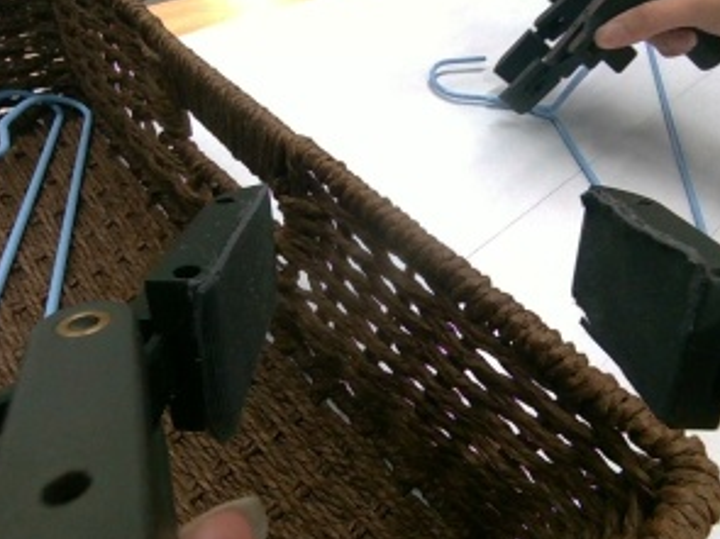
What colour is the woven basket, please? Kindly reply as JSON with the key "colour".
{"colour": "brown"}
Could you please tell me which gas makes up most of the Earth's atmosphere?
Nitrogen makes up most of the Earth's atmosphere.
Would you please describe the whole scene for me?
A dark gripper is held over a woven basket that rests by a white surface, with something thin and bent lying inside the basket. Across from it, a hand is working a second dark gripper that holds a similar item over the white surface.
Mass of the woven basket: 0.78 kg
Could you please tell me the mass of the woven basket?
The mass of the woven basket is 0.78 kg.
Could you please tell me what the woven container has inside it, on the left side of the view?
There is a hanger inside the woven container on the left.
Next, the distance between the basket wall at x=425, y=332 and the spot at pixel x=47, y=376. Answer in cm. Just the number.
11.1
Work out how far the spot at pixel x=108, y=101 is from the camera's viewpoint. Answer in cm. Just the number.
29.9
